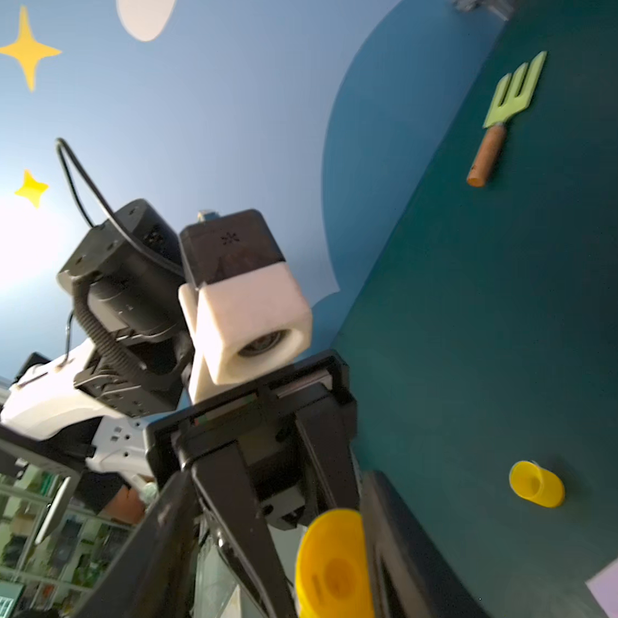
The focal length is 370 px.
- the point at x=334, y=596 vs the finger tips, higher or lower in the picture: lower
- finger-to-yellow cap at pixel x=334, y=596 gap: 27 mm
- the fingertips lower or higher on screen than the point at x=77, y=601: higher
